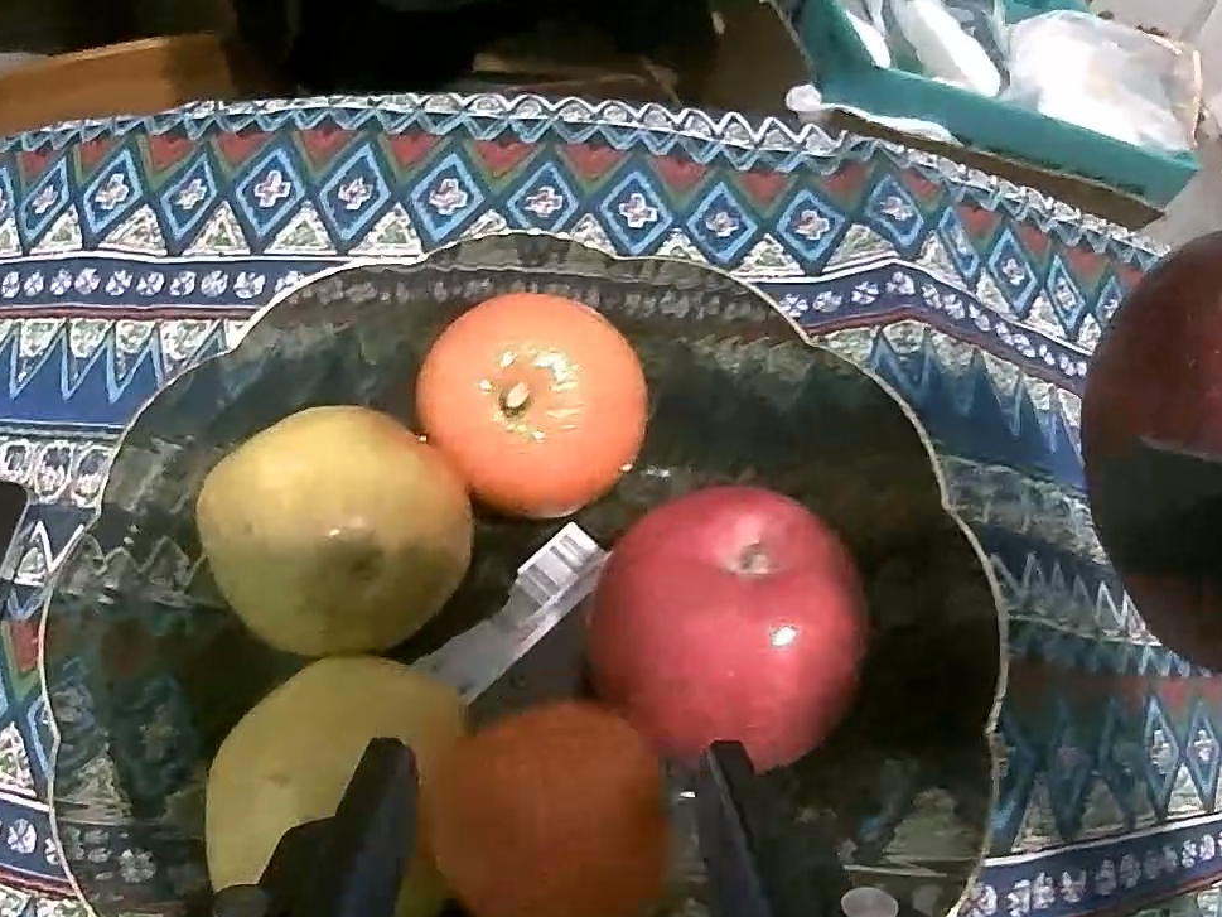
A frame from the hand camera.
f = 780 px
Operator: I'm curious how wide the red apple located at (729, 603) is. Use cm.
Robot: Approx. 6.5 cm.
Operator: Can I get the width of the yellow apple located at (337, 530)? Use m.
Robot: Approx. 0.062 m.
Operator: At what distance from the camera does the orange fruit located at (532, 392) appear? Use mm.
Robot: Approx. 193 mm.
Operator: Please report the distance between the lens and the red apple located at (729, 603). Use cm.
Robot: Approx. 16.2 cm.
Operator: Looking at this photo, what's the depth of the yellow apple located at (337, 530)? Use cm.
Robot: Approx. 16.3 cm.
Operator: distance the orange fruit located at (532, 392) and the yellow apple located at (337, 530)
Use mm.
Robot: Approx. 63 mm.
